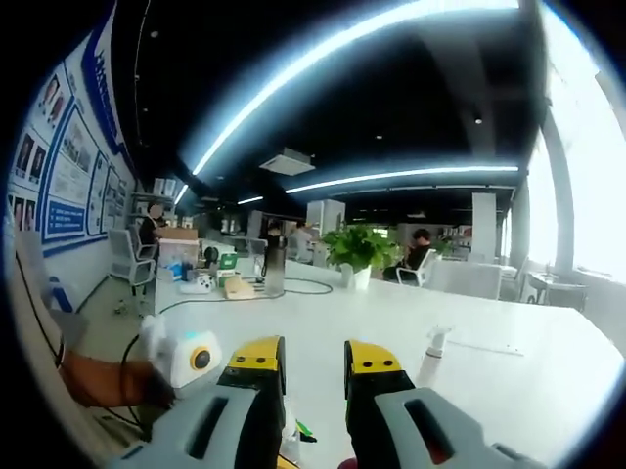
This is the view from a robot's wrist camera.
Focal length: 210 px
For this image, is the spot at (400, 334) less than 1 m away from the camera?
Yes.

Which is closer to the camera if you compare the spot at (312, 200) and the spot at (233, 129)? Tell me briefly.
It looks like the spot at (233, 129) is nearer.

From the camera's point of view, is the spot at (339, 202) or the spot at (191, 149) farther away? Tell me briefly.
the spot at (339, 202)

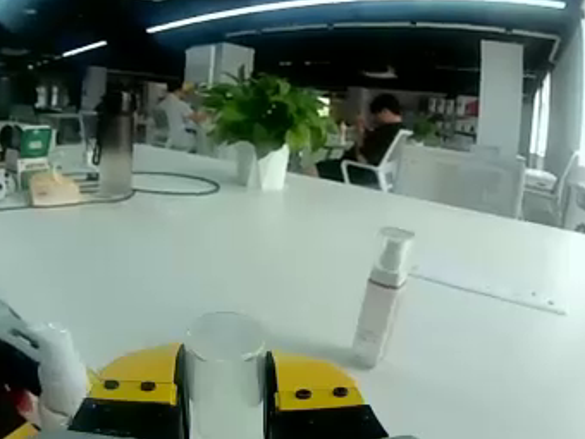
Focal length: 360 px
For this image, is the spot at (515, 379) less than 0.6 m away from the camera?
Yes.

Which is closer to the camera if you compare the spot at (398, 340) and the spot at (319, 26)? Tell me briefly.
It looks like the spot at (398, 340) is nearer.

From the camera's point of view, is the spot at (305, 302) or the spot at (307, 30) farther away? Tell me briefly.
the spot at (307, 30)

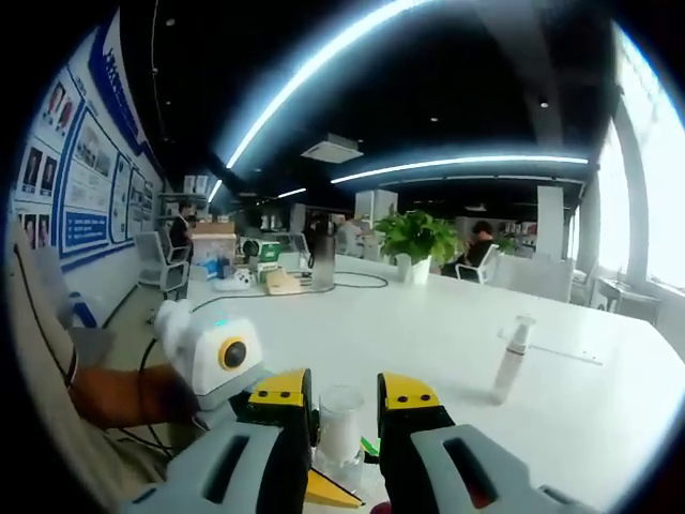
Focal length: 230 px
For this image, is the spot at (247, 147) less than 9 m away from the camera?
Yes.

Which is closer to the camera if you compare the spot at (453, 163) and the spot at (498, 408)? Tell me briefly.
It looks like the spot at (498, 408) is nearer.

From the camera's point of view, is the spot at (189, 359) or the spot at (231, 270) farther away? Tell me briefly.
the spot at (231, 270)

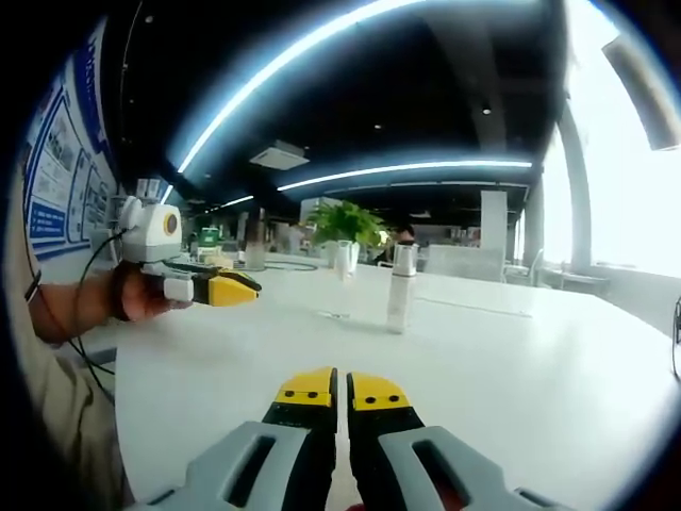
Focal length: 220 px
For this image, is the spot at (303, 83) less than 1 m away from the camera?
No.

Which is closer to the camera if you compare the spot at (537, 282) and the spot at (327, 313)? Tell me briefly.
It looks like the spot at (327, 313) is nearer.

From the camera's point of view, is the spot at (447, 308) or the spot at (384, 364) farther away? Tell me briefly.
the spot at (447, 308)

